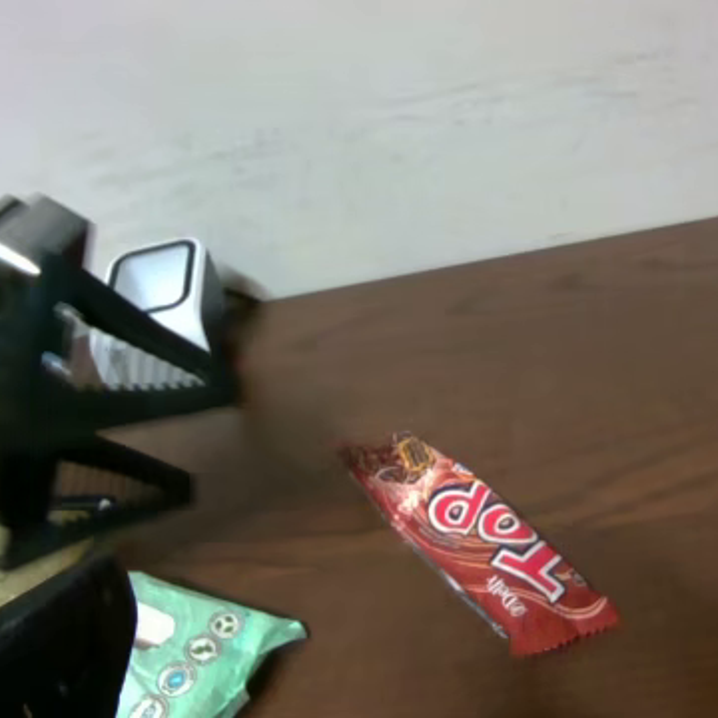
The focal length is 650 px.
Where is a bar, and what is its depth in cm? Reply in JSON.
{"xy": [485, 543], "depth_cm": 29.1}
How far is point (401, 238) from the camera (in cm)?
58.1
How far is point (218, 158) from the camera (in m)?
0.543
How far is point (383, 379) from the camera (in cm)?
45.6
